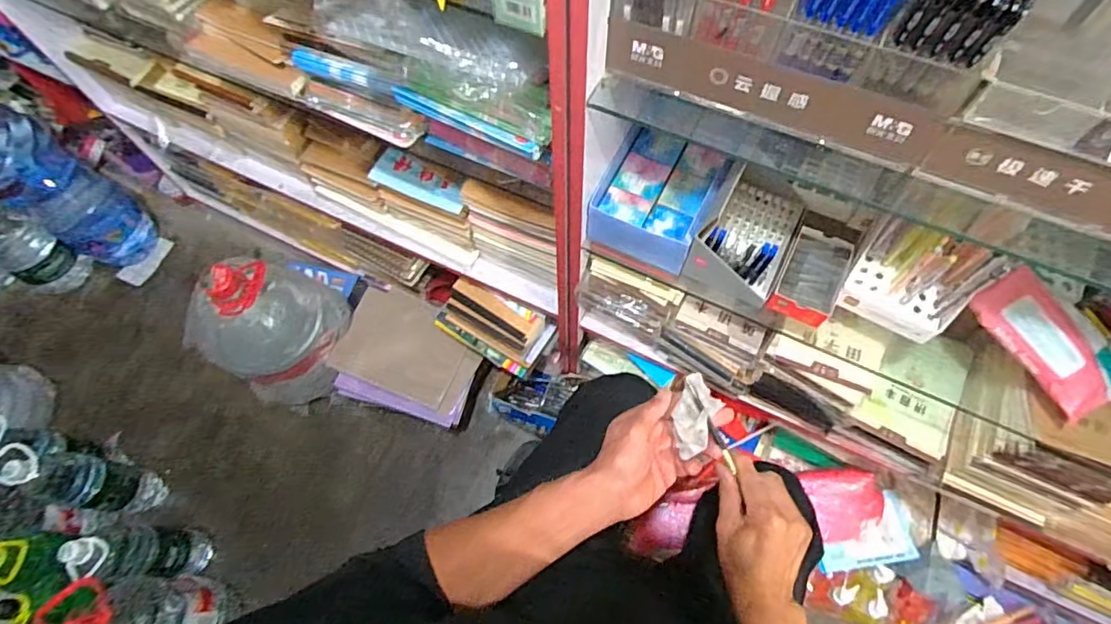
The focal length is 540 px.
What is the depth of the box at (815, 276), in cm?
69.0
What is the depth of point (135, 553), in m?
1.011
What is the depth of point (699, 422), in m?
0.576
